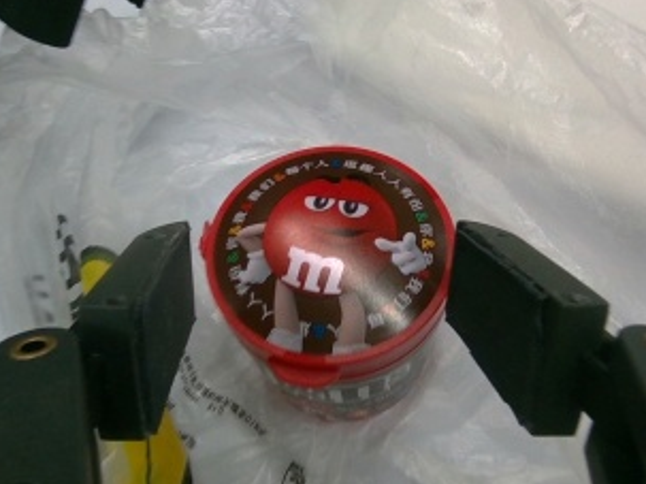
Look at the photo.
does the spot at pixel <214, 355> exceed 30cm in distance from the camera
Answer yes or no.
no
How far is the spot at pixel <156, 305> from where the picture was taken (centimetres)? Round it.
Approximately 7cm.
I want to know how far the spot at pixel <453, 148> is from the spot at pixel <335, 58>. (in centimetres) Round it.
Just about 9cm.
Depth reading at the spot at pixel <335, 58> (centimetres)? Round it.
Close to 26cm.
What's the length of the vector from the spot at pixel <534, 15> to the spot at pixel <156, 305> (centimetres)? Round it.
About 28cm.
Under 6cm from the camera, the spot at pixel <273, 231>? Answer yes or no.
no
distance from camera to the spot at pixel <453, 148> (centimetres)? Round it.
That's 22cm.
the depth at the spot at pixel <534, 15> (centimetres)? Round it.
It's 27cm away.
